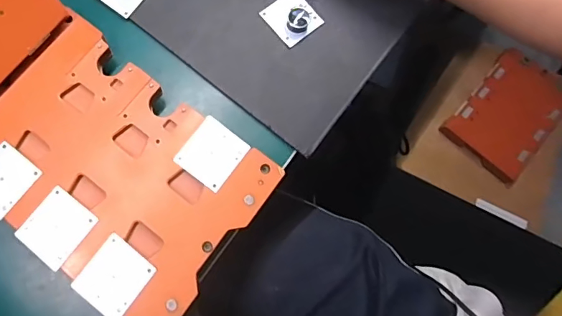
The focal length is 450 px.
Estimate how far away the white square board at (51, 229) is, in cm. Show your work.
Edge pixels: (78, 201), (33, 253)
Physical size: about 5.4 cm
Size in the image = sqrt((78 - 33)^2 + (253 - 201)^2) = 69 px
Depth = focal length * physical size / size in the image = 450 * 5.4 / 69 = 35.2 cm
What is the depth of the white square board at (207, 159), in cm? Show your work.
Edge pixels: (229, 130), (193, 177)
Physical size: about 4.9 cm
Size in the image = sqrt((229 - 193)^2 + (177 - 130)^2) = 59 px
Depth = focal length * physical size / size in the image = 450 * 4.9 / 59 = 37.4 cm
